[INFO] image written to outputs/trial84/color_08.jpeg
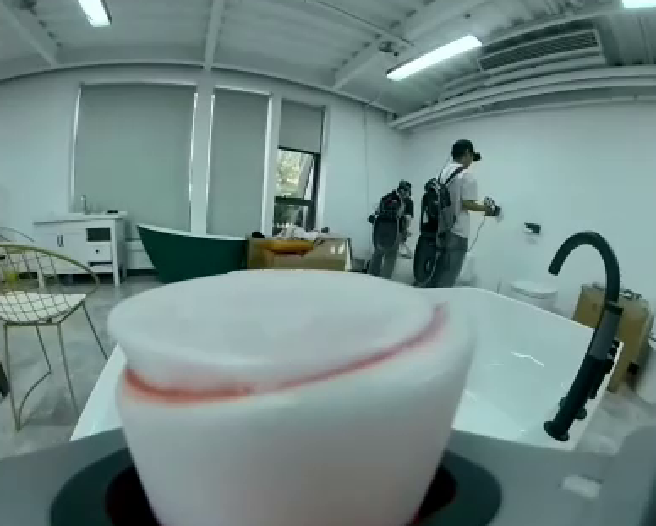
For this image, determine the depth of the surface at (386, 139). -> I'd estimate 4.00 m.
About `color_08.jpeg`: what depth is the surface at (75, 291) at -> Close to 1.71 m.
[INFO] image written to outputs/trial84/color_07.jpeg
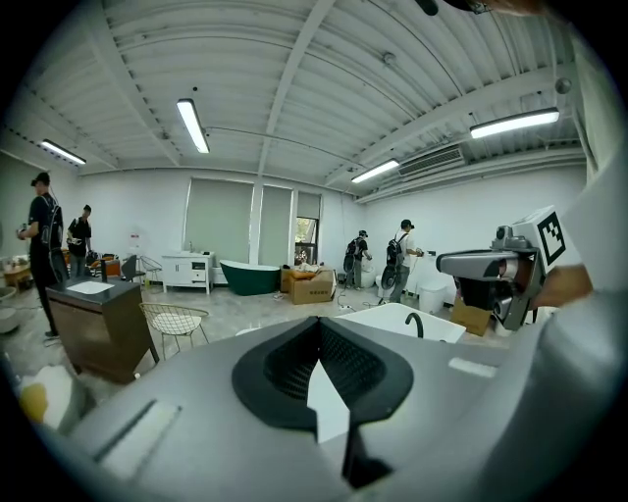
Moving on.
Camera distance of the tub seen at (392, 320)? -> 1.17 m, roughly.
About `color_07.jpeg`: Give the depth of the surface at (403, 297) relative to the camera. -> 2.94 m or so.
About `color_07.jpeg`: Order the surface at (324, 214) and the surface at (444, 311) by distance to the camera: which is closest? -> Pretty sure it's the surface at (444, 311).
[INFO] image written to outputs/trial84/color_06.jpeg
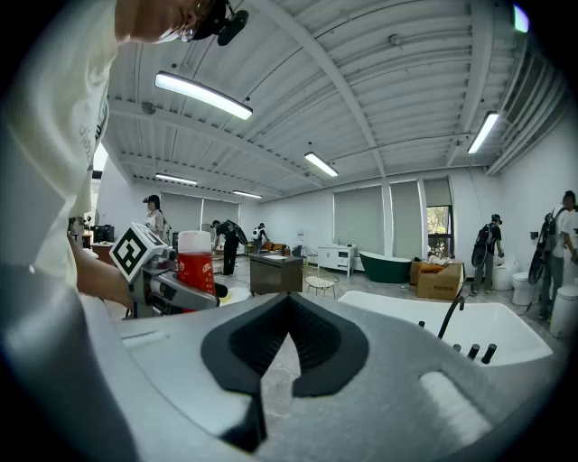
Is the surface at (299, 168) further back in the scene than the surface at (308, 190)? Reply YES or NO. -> NO.
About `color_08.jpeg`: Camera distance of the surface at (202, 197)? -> Maybe 2.88 m.
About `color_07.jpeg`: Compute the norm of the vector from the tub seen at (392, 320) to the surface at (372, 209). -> Just about 3.71 m.
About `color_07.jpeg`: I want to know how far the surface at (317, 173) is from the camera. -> It's 3.26 m away.
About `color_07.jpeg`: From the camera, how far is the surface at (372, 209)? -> Somewhere near 4.21 m.
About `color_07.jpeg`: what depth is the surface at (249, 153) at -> Looks like 2.41 m.
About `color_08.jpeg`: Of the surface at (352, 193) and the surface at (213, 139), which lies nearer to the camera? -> the surface at (213, 139)
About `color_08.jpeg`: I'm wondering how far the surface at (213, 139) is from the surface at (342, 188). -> About 1.89 m, straight-line.
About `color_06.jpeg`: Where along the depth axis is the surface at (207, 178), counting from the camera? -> The depth is 3.38 m.
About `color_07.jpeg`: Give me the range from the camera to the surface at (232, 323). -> Close to 1.68 m.
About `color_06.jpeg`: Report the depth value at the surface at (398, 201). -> Approximately 2.92 m.
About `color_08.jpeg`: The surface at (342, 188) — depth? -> Close to 3.78 m.
